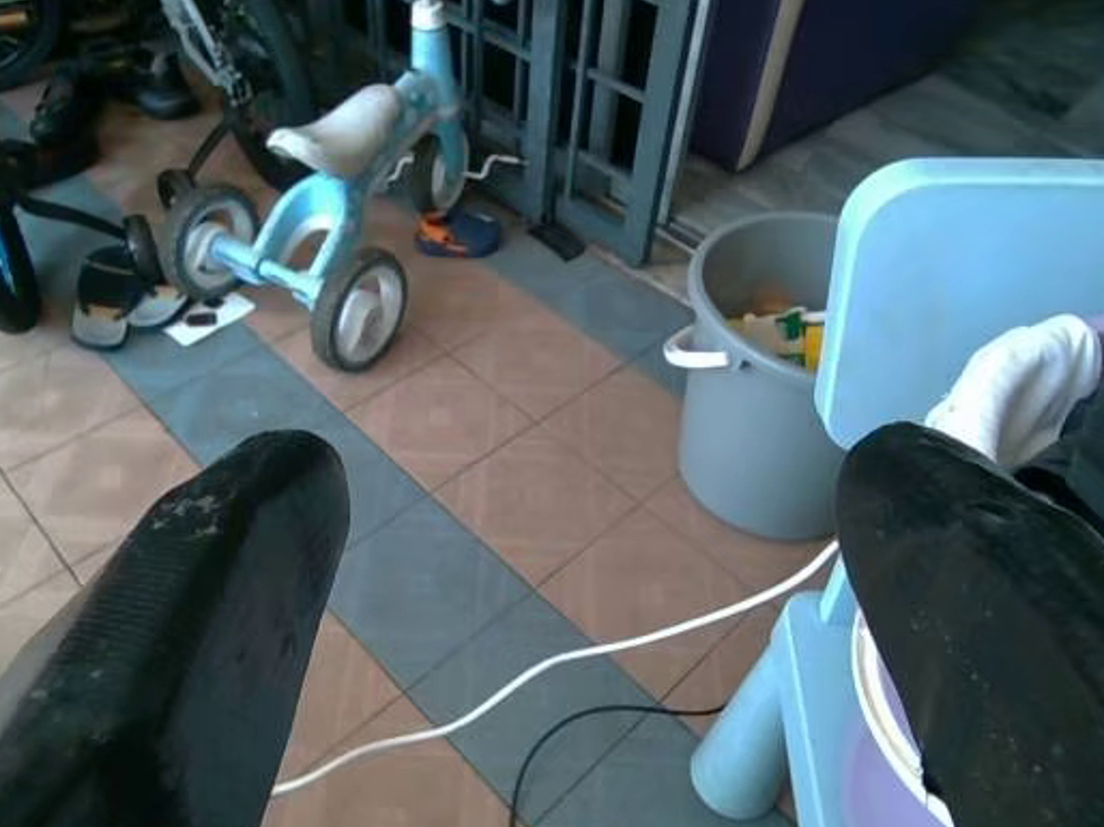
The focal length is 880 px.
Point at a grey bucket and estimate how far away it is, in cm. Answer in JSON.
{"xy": [759, 374], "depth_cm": 91.4}
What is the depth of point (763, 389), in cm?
92.6
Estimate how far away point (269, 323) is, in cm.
130.8
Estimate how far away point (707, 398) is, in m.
1.010
